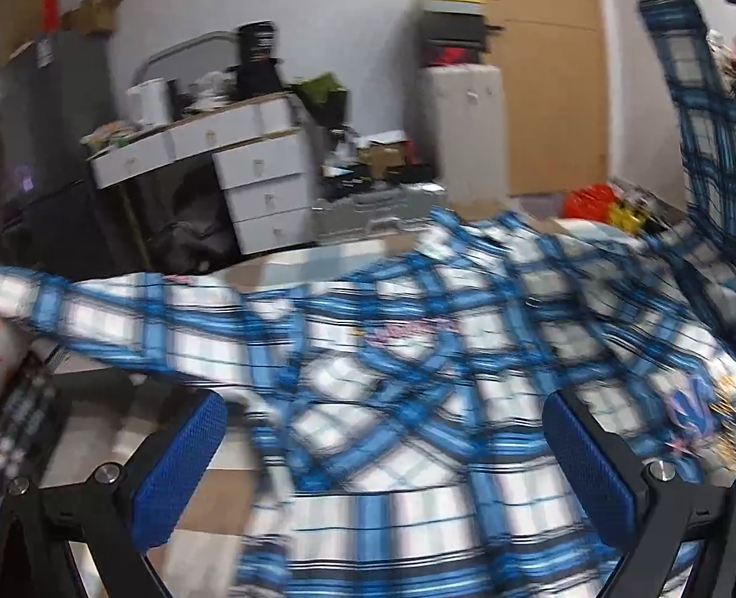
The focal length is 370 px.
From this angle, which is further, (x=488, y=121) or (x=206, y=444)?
(x=488, y=121)

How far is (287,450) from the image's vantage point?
9.80 inches

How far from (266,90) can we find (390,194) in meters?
0.649

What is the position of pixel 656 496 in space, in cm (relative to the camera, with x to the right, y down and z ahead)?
(5.8, 4.1, 5.0)

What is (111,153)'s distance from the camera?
1171 mm

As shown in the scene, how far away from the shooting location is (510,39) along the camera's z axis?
134.8cm

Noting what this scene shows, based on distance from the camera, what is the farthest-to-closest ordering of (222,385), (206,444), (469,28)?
(469,28) > (222,385) > (206,444)

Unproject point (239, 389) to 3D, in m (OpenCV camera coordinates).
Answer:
(-0.094, 0.066, 0.256)

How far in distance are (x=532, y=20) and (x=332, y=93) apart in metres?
1.063

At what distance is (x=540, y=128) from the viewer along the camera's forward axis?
1590 mm

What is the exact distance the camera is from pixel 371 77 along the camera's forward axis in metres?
1.485

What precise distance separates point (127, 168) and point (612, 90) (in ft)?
7.679

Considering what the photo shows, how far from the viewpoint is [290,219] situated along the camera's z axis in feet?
4.743

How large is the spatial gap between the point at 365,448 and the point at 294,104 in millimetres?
1379

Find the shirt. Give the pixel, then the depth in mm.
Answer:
(444, 389), 278 mm

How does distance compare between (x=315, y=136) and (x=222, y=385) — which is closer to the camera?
(x=222, y=385)

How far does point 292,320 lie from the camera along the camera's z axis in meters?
0.334

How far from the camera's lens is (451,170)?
1.311 meters
